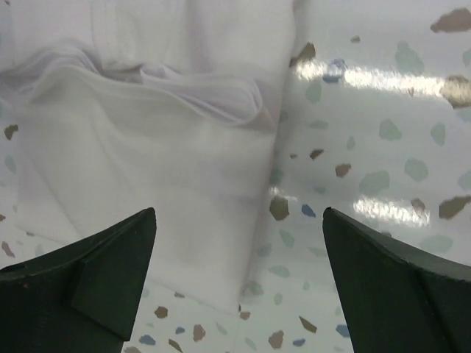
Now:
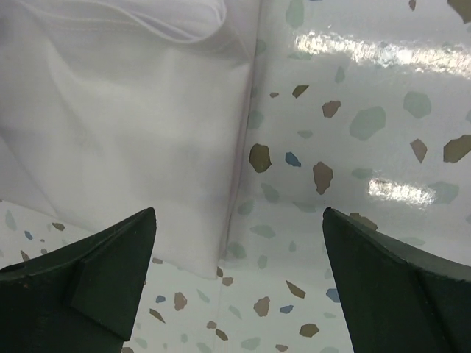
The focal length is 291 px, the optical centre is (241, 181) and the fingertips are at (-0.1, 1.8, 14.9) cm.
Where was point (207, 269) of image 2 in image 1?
[226, 302]
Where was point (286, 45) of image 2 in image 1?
[305, 116]
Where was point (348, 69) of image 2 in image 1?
[358, 139]
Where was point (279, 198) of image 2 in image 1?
[295, 243]
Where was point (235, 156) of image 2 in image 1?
[259, 205]
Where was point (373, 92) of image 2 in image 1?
[379, 158]
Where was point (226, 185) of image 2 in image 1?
[248, 230]
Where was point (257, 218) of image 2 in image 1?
[275, 260]
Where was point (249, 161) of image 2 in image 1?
[270, 210]
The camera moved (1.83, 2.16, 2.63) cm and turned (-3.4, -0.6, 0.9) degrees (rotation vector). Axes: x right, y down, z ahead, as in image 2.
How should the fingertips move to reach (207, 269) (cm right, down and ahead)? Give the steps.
Same point in image 1: (226, 302)
Lens distortion: small
With the camera's turn undone = (226, 302) rotated by (3.4, 0.6, -0.9) degrees = (231, 282)
Disparity in x = 231 - 207 = 24 px
Pixels from centre = 231 - 241 = -10 px
Depth = (focal length * move right - pixels from centre * move ahead) / disparity = (291 * 1.83 - (-10) * 2.63) / 24 = (532.53 - (-26.3)) / 24 = 558.83 / 24 = 23.3 cm
Right of the camera = (x - centre x) * depth / focal length = (207 - 241) * 23.3 / 291 = -2.7 cm
Down from the camera = (y - centre y) * depth / focal length = (269 - 181) * 23.3 / 291 = 7.0 cm
From the fingertips = (right, down, depth) - fingertips = (-2.7, 7.0, 23.3) - (-0.1, 1.8, 14.9) = (-2.6, 5.2, 8.4) cm
If I closed now, would that point be between the fingertips? no
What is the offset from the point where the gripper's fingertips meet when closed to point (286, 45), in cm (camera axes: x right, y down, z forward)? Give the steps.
Same point in image 1: (305, 116)
Lens distortion: small
With the camera's turn undone = (305, 116) rotated by (3.4, 0.6, -0.9) degrees = (308, 96)
Disparity in y = 96 - 45 = 51 px
Pixels from centre = 96 - 181 = -85 px
Depth = (focal length * move down - pixels from centre * move ahead) / disparity = (291 * 2.16 - (-85) * 2.63) / 51 = (628.56 - (-223.55)) / 51 = 852.11 / 51 = 16.7 cm
Right of the camera = (x - centre x) * depth / focal length = (286 - 241) * 16.7 / 291 = 2.6 cm
Down from the camera = (y - centre y) * depth / focal length = (45 - 181) * 16.7 / 291 = -7.8 cm
From the fingertips = (right, down, depth) - fingertips = (2.6, -7.8, 16.7) - (-0.1, 1.8, 14.9) = (2.7, -9.6, 1.8) cm
If I closed now, would that point be between the fingertips? no
